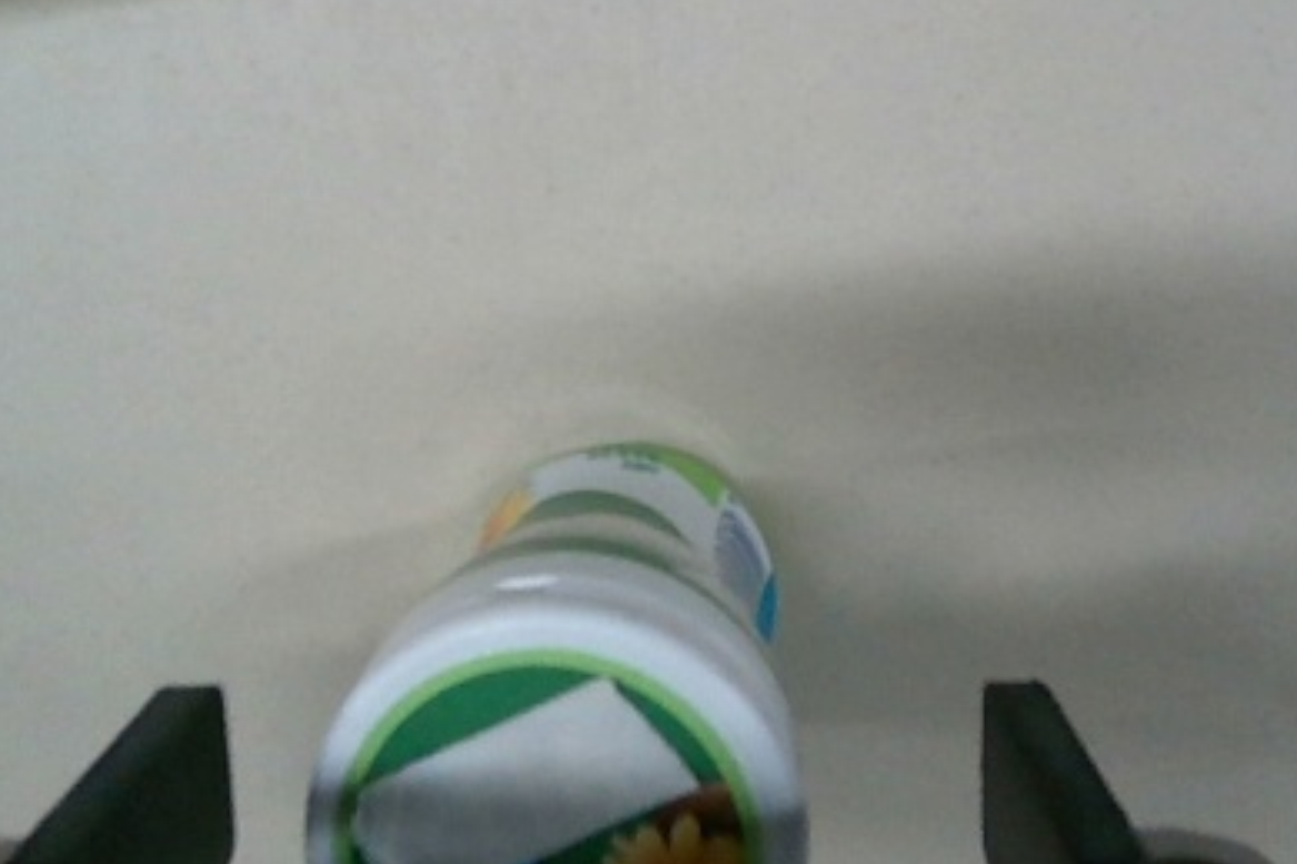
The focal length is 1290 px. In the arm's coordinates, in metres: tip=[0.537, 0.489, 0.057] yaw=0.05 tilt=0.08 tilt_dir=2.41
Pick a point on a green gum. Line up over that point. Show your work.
Green gum: pixel (555, 842)
Spot straight below the gripper: (611, 693)
Offset right in the picture: about -0.003 m
Offset up in the picture: about -0.008 m
Picture right, in the arm's axes = (cos(yaw), sin(yaw)) = (cos(0.05), sin(0.05)) = (0.999, 0.050)
Picture up, in the arm's axes = (-sin(yaw), cos(yaw)) = (-0.050, 0.999)
Move = offset right * picture right + offset up * picture up = -0.003 * (0.999, 0.050) + (-0.008) * (-0.050, 0.999) = (-0.003, -0.008) m
Goal = tip + move = (0.537, 0.489) + (-0.003, -0.008) = (0.534, 0.481) m
Distance to move = sqrt((-0.003)^2 + (-0.008)^2) = 0.009 m
Lined up to begin with (within 0.02 m)? 0.009 < 0.02, so yes
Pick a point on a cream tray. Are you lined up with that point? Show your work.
Cream tray: pixel (1108, 218)
Spot straight below the gripper: (611, 693)
Offset right in the picture: about 0.076 m
Offset up in the picture: about 0.053 m
Picture right, in the arm's axes = (cos(yaw), sin(yaw)) = (cos(0.05), sin(0.05)) = (0.999, 0.050)
Picture up, in the arm's axes = (-sin(yaw), cos(yaw)) = (-0.050, 0.999)
Move = offset right * picture right + offset up * picture up = 0.076 * (0.999, 0.050) + 0.053 * (-0.050, 0.999) = (0.073, 0.057) m
Goal = tip + move = (0.537, 0.489) + (0.073, 0.057) = (0.610, 0.546) m
Distance to move = sqrt(0.073^2 + 0.057^2) = 0.093 m
Lined up (within 0.02 m)? 0.093 >= 0.02, so no
